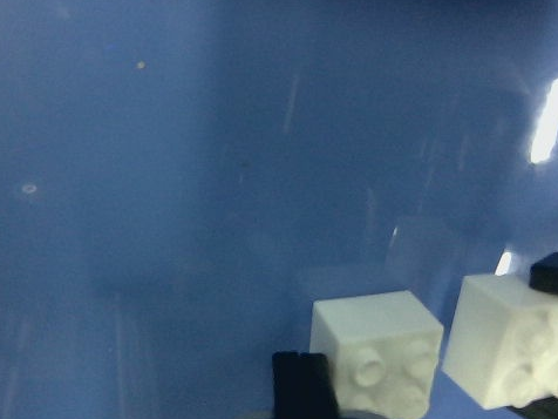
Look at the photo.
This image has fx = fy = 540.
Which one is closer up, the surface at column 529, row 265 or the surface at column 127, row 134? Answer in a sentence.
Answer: Out of the surface at column 529, row 265 and the surface at column 127, row 134, closest to the camera is the surface at column 127, row 134.
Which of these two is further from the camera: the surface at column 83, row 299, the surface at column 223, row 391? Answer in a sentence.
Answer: Out of the surface at column 83, row 299 and the surface at column 223, row 391, the one further from the camera is the surface at column 223, row 391.
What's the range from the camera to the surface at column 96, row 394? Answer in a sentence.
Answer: The camera is separated from the surface at column 96, row 394 by 15.4 cm.
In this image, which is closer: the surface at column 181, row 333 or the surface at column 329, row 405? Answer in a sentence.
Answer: Between the surface at column 181, row 333 and the surface at column 329, row 405, the one closer to the camera is the surface at column 329, row 405.
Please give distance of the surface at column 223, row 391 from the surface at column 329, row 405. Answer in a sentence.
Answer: The segment joining the surface at column 223, row 391 and the surface at column 329, row 405 has a length of 4.9 cm.
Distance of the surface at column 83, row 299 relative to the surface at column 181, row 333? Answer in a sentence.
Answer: From the surface at column 181, row 333 to the surface at column 83, row 299 it is 2.9 cm.
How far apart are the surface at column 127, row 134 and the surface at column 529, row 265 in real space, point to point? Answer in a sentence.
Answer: The real-world distance between the surface at column 127, row 134 and the surface at column 529, row 265 is approximately 13.7 cm.
